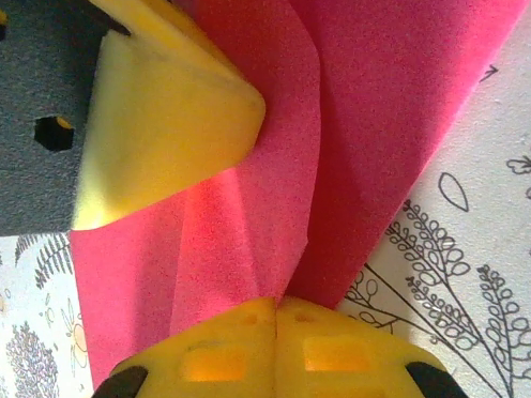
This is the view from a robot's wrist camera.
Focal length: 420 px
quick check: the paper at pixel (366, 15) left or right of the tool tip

Right

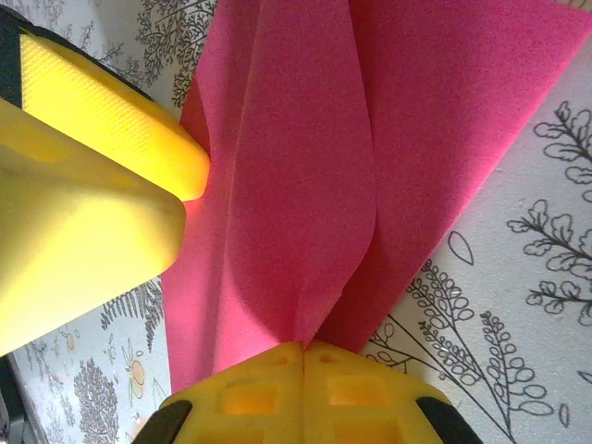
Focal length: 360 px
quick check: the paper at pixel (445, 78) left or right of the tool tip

Right

